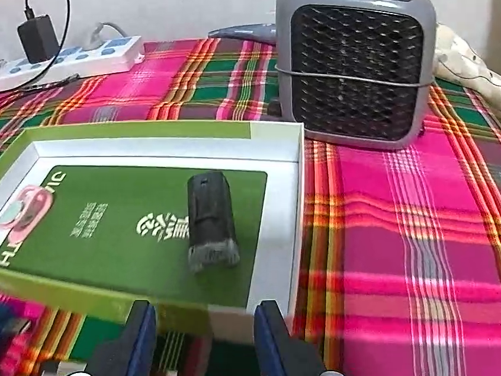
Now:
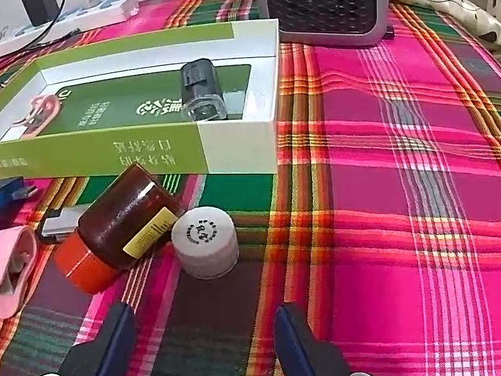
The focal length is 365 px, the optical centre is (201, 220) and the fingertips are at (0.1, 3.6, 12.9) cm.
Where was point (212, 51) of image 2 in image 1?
[225, 151]
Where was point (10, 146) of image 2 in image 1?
out of view
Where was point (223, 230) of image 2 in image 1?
out of view
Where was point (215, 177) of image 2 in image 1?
[221, 342]
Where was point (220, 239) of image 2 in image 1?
out of view
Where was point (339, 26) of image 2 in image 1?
[369, 131]
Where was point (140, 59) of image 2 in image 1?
[143, 147]
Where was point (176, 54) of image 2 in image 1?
[184, 146]
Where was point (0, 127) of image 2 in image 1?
out of view
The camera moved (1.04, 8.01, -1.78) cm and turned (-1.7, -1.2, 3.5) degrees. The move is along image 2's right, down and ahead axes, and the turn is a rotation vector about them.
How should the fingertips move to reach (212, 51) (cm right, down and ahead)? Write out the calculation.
Match in image 1: (225, 151)
Lens distortion: too large to triangulate
Estimated depth ~ 28.2 cm
Right of the camera ~ 0.9 cm
Down from the camera ~ -14.1 cm
Offset = (right, down, depth) - fingertips = (0.9, -14.1, 28.2) - (0.1, 3.6, 12.9) = (0.8, -17.7, 15.3) cm
Is that point where the fingertips would close? no
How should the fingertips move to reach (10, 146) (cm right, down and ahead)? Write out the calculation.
Match in image 1: out of view, so can't triangulate
Estimated depth ~ 20.9 cm
Right of the camera ~ -12.4 cm
Down from the camera ~ -4.8 cm
Offset = (right, down, depth) - fingertips = (-12.4, -4.8, 20.9) - (0.1, 3.6, 12.9) = (-12.5, -8.4, 8.0) cm
Is that point where the fingertips would close? no
